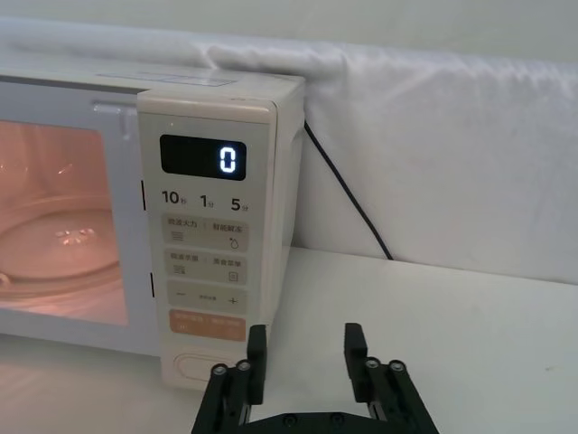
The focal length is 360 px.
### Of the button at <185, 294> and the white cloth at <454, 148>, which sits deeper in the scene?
the white cloth

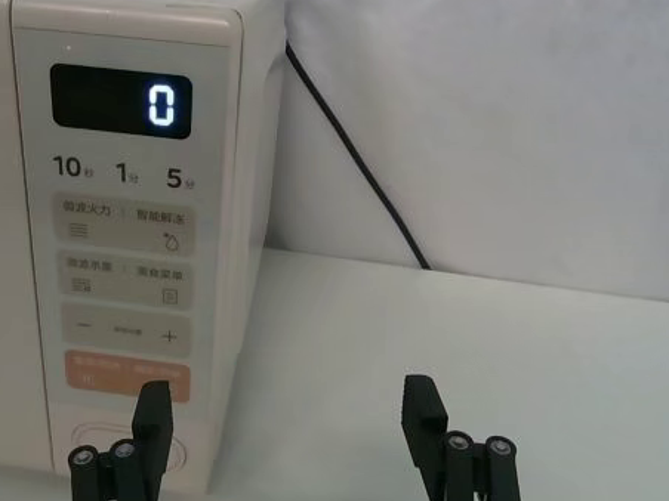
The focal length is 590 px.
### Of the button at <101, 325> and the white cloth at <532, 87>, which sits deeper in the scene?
the white cloth

